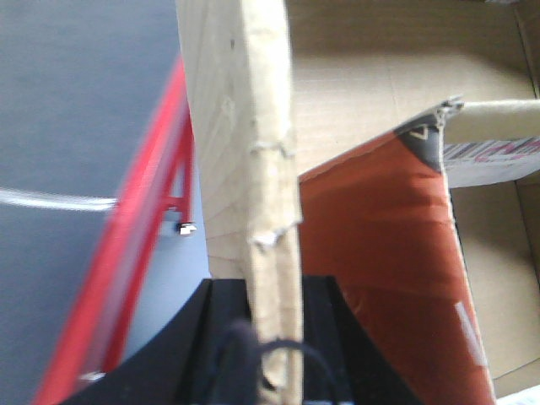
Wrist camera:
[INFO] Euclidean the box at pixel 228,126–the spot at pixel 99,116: 68.1 cm
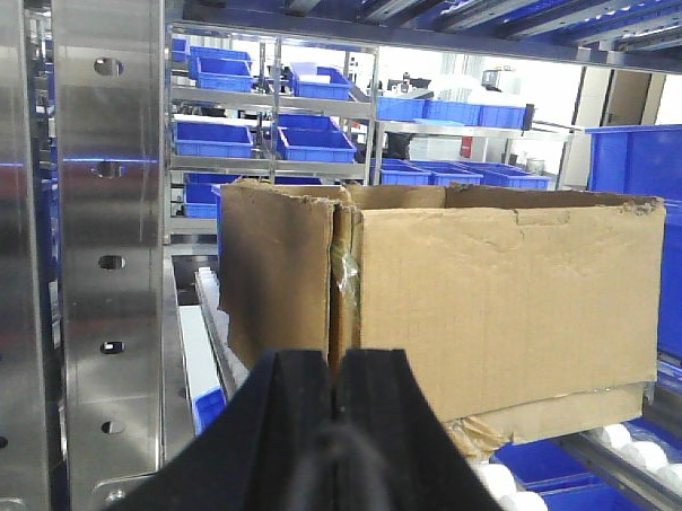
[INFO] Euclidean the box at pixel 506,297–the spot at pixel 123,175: 28.6 cm
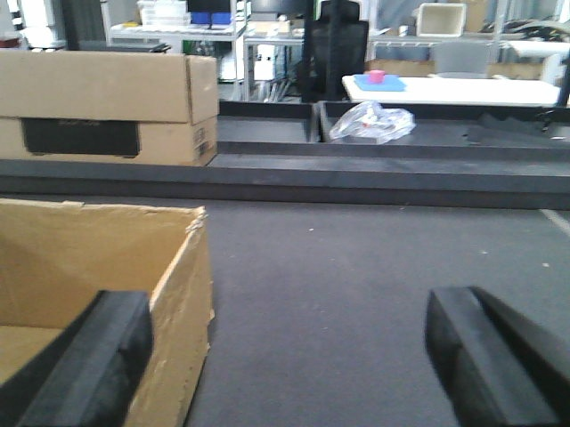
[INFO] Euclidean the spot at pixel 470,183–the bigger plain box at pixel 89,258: 72.1 cm
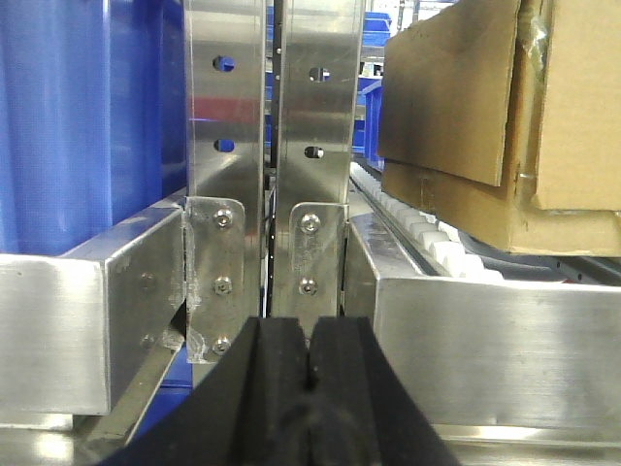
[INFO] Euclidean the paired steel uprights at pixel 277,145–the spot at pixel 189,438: 24.1 cm
